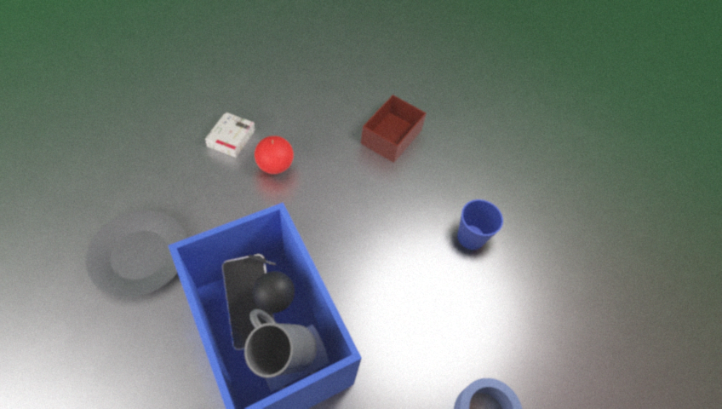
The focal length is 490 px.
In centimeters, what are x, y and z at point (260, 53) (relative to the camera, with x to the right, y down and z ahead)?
(-26.6, -40.2, 130.7)

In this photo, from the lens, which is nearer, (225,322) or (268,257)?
(225,322)

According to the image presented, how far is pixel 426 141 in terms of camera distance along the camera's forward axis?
3.899 ft

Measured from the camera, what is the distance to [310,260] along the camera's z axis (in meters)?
0.805

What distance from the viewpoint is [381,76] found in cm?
129.7

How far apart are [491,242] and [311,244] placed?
1.257 feet

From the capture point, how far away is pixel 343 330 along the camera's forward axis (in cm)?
74.7

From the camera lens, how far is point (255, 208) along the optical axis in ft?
3.438

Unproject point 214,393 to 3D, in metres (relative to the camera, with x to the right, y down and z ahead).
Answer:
(-0.250, 0.323, 0.843)

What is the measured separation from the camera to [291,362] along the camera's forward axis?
0.686 m

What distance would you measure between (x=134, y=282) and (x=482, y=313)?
2.198 feet

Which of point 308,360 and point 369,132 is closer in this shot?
point 308,360

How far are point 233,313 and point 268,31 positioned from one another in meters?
0.843

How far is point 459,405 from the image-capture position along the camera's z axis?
0.826 m

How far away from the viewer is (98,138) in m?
1.113

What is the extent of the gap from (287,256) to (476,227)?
0.408 m
